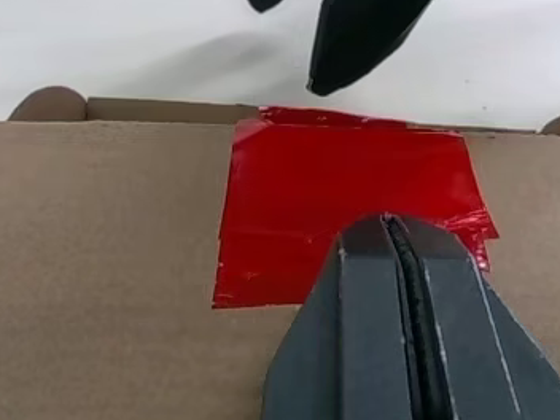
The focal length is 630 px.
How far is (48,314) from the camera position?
103 mm

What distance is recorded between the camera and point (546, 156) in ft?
0.421

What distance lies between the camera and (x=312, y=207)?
11.7 centimetres

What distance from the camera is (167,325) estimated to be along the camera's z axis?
101 millimetres

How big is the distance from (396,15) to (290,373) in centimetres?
14.8

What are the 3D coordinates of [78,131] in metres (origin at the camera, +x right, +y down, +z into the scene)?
(-0.041, -0.016, 0.132)

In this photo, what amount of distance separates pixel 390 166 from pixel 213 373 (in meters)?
0.054

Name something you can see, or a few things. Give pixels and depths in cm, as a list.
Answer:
- red tape [342, 204]: 11.7 cm

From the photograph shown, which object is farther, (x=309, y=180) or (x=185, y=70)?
(x=185, y=70)

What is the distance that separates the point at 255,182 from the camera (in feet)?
0.397

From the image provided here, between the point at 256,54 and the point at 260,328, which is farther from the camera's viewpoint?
the point at 256,54

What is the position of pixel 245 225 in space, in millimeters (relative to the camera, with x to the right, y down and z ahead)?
(-6, 3, 115)

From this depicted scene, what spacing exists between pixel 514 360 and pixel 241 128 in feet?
0.267

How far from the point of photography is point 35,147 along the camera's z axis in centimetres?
12.9

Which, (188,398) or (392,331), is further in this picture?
(188,398)

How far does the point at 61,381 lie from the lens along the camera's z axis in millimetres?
96

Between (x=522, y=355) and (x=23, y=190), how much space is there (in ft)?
0.310

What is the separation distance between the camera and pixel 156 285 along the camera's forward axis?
106mm
